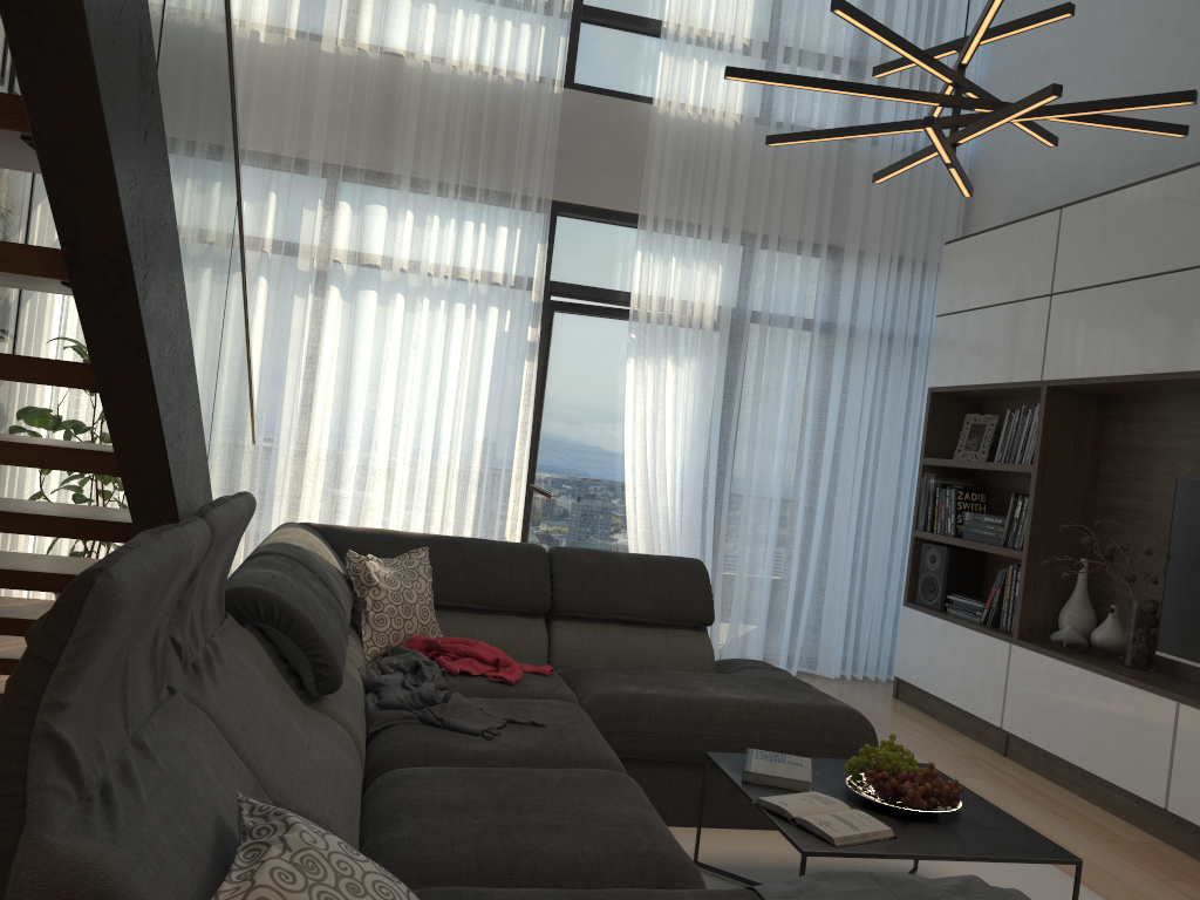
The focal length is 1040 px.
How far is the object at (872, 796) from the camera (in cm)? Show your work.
Edges: (844, 781), (958, 810)
Physical span ≈ 30.5 cm
Span in the image = √((958 − 844)² + (810 − 781)²) = 118 px
Distance from the camera = focal length × physical span / span in the image = 1040 × 30.5 / 118 = 268.8 cm
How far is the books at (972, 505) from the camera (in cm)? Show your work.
Edges: (962, 486), (961, 536)
Physical span ≈ 25.3 cm
Span in the image = √((962 − 961)² + (536 − 486)²) = 50 px
Distance from the camera = focal length × physical span / span in the image = 1040 × 25.3 / 50 = 526.2 cm
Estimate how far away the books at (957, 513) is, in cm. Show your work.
Edges: (956, 486), (956, 536)
Physical span ≈ 25.8 cm
Span in the image = 536 − 486 = 50 px
Distance from the camera = focal length × physical span / span in the image = 1040 × 25.8 / 50 = 536.6 cm
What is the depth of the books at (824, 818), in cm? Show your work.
Edges: (755, 803), (893, 838)
Physical span ≈ 34.0 cm
Span in the image = √((893 − 755)² + (838 − 803)²) = 142 px
Distance from the camera = focal length × physical span / span in the image = 1040 × 34.0 / 142 = 249.0 cm
